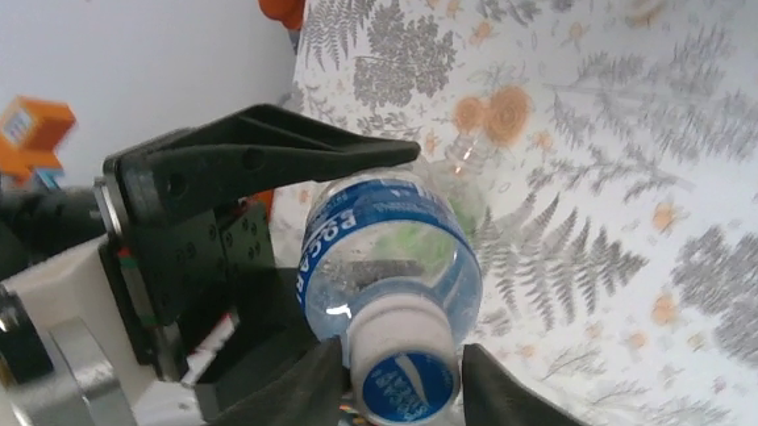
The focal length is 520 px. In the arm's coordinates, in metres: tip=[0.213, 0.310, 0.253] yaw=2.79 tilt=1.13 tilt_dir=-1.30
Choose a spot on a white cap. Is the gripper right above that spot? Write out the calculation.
White cap: at (400, 345)
Where the gripper would land: (722, 308)
Offset right in the picture ≈ 0.015 m (measured in the arm's xy plane; from this camera angle, the point appears left of the landing spot)
Offset up in the picture ≈ 0.005 m (measured in the arm's xy plane; from this camera angle, the point appears below the landing spot)
Picture right, in the arm's axes = (cos(yaw), sin(yaw)) = (cos(2.79), sin(2.79)) = (-0.939, 0.344)
Picture up, in the arm's axes = (-sin(yaw), cos(yaw)) = (-0.344, -0.939)
Move = offset right × picture right + offset up × picture up = 0.015 × (-0.939, 0.344) + 0.005 × (-0.344, -0.939) = (-0.016, 0.000) m
Target = tip + move = (0.213, 0.310) + (-0.016, 0.000) = (0.197, 0.310) m
Distance to move = √((-0.016)² + 0.000²) = 0.016 m
Lined up (within 0.02 m)? 0.016 < 0.02, so yes
